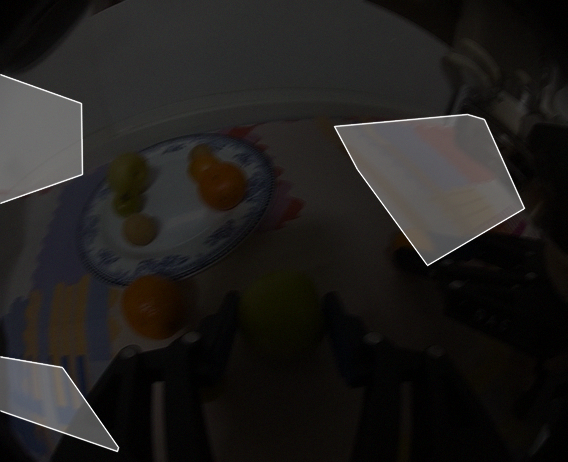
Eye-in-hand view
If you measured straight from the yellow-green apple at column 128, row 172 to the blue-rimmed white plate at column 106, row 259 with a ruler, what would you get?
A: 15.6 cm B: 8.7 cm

B

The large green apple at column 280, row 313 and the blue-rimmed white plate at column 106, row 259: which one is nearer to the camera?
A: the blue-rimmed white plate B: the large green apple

B

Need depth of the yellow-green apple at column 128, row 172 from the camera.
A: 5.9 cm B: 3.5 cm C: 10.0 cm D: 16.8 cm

D

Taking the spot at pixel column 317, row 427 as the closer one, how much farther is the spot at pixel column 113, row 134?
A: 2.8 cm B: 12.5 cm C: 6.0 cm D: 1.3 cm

B

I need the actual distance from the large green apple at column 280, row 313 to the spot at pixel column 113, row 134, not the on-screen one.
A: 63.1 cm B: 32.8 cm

B

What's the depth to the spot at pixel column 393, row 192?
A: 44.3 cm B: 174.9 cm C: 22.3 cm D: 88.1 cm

C

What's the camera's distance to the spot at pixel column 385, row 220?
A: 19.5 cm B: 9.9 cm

A

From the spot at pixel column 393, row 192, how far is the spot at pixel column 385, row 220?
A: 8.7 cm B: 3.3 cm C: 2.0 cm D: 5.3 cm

D

